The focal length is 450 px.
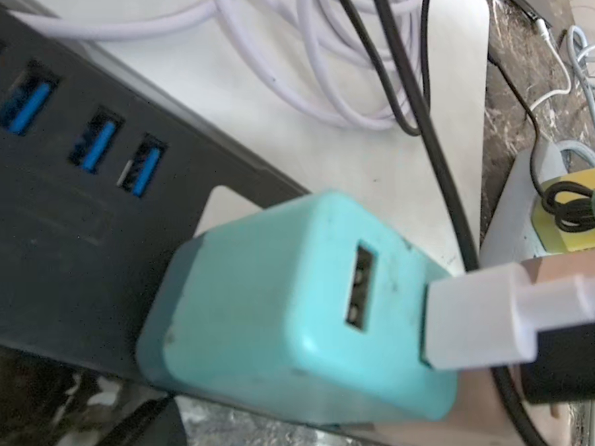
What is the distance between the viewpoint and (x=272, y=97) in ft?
0.486

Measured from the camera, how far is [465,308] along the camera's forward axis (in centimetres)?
7.1

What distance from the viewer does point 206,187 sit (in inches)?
4.32

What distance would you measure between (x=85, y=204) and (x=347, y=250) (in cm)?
5.2

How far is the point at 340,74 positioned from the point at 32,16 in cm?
9.6

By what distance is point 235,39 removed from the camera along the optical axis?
0.452 feet

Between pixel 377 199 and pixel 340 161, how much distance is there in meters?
0.022

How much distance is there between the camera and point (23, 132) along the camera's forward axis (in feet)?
0.297

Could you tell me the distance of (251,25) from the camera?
147 mm

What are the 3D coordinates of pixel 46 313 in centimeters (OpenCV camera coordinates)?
(-3.9, 1.3, 8.8)

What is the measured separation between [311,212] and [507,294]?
3.2 centimetres

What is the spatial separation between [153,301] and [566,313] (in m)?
0.075

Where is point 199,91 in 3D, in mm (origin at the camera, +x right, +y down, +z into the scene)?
(-26, -35, 132)

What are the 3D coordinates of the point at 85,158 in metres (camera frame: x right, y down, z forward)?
(-0.038, -0.012, 0.096)

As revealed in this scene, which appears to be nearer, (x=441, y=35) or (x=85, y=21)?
(x=85, y=21)

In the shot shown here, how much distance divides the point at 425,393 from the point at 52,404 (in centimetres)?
8.1

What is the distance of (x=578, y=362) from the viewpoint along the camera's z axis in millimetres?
81

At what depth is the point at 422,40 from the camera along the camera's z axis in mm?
199

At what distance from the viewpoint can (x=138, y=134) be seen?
0.102 metres

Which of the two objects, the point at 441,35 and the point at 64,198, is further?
the point at 441,35

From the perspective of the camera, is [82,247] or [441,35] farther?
[441,35]

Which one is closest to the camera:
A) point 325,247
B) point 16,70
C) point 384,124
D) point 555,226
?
point 325,247

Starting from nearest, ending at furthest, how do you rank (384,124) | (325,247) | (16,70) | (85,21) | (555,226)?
(325,247) → (16,70) → (85,21) → (384,124) → (555,226)
